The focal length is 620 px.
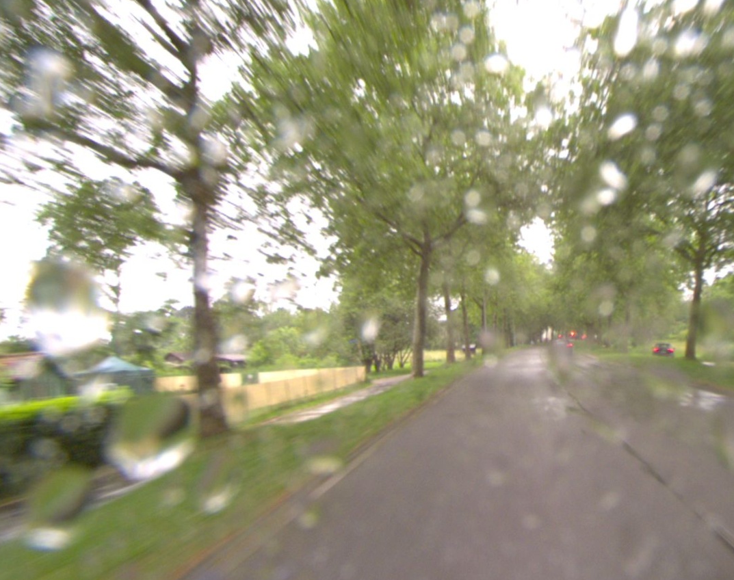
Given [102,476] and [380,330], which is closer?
[102,476]

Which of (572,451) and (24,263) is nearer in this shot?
(572,451)

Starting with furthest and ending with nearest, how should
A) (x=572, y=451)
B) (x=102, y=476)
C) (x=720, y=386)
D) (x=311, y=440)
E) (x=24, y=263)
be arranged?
(x=24, y=263), (x=102, y=476), (x=720, y=386), (x=311, y=440), (x=572, y=451)

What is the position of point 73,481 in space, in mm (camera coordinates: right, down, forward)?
(-6529, 4538, 16080)

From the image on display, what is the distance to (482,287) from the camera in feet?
206

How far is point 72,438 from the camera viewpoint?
1632cm

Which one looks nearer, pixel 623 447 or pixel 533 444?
pixel 623 447

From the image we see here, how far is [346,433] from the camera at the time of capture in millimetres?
10943

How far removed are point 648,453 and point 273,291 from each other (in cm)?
968

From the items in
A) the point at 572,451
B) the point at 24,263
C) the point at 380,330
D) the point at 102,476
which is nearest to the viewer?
the point at 572,451

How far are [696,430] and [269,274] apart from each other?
9.80 metres

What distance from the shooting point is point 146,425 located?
1916 centimetres

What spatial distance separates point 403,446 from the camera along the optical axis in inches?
390

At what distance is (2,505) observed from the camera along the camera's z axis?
13991 mm

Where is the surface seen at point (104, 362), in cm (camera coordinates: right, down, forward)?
(-1399, 422, 3891)

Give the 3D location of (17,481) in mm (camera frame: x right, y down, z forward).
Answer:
(-7113, 4136, 14931)

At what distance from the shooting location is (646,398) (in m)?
14.1

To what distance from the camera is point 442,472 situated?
7771 mm

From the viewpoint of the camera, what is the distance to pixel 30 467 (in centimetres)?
1530

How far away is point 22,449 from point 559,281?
57.7m

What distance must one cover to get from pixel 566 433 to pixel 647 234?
24.3 meters

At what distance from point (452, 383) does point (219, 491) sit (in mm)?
15608

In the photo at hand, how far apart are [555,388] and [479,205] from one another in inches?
424
